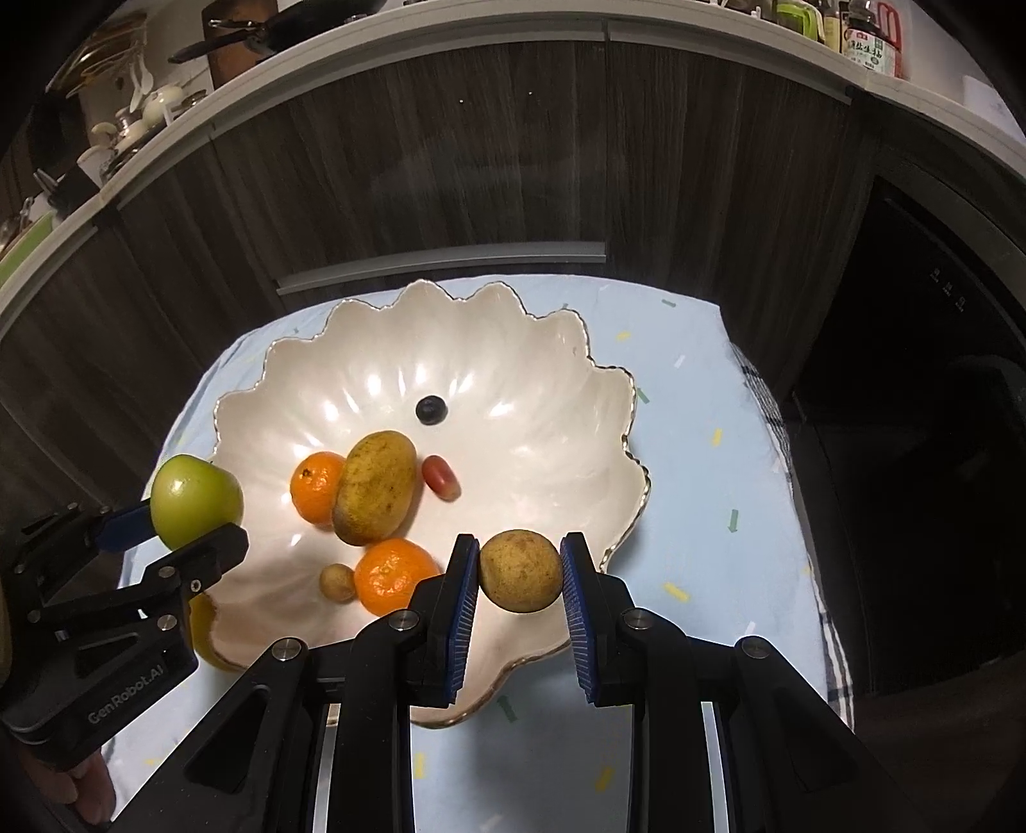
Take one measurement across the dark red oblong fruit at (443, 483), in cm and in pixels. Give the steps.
Actual span ≈ 3.1 cm
Endpoints: (425, 458), (455, 499)
Apparent span = sqrt((455 - 425)^2 + (499 - 458)^2) = 51 px
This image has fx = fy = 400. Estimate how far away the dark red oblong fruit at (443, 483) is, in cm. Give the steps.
Depth = focal length * actual span / apparent span = 400 * 3.1 / 51 = 24.3 cm
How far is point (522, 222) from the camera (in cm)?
50.3
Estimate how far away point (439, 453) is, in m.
0.264
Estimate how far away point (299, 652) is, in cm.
6.0
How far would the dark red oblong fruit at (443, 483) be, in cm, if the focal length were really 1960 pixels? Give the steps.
Depth = focal length * actual span / apparent span = 1960 * 3.1 / 51 = 119.1 cm
